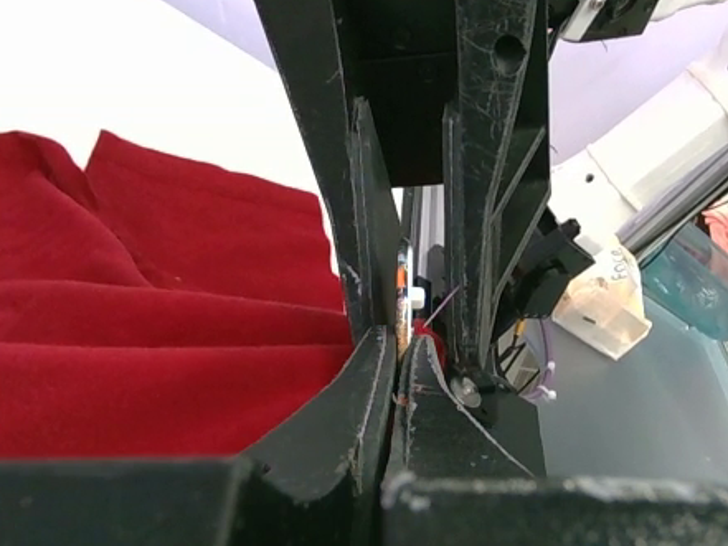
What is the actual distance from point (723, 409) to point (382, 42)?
2.670 ft

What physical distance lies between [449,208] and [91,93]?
1.446 feet

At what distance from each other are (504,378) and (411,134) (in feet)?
1.323

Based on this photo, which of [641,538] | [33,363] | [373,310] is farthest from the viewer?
[33,363]

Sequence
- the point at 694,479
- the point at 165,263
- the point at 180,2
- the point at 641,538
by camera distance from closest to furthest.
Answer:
the point at 641,538 < the point at 165,263 < the point at 694,479 < the point at 180,2

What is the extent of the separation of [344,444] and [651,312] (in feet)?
2.964

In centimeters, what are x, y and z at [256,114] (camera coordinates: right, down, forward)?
(-10.2, -15.3, 63.7)

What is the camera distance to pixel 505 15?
6.03 inches

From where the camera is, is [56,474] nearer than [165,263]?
Yes

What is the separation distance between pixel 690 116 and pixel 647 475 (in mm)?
352

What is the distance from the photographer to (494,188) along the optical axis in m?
0.169

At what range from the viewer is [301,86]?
0.564 ft

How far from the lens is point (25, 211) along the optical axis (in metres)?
0.397

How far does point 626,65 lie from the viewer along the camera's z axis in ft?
2.375

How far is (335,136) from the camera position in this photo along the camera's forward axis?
0.172 m

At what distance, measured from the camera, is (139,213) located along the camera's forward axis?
1.496ft

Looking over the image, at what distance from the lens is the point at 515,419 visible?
543 millimetres

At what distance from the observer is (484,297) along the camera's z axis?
0.170 m

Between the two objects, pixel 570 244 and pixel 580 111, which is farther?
pixel 580 111

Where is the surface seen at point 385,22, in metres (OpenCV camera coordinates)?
(0.006, -0.069, 0.179)

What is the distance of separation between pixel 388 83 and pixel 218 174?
36.6 centimetres

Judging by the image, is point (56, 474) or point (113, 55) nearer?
point (56, 474)

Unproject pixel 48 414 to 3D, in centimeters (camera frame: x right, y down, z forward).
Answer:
(-13.6, 6.1, 29.1)
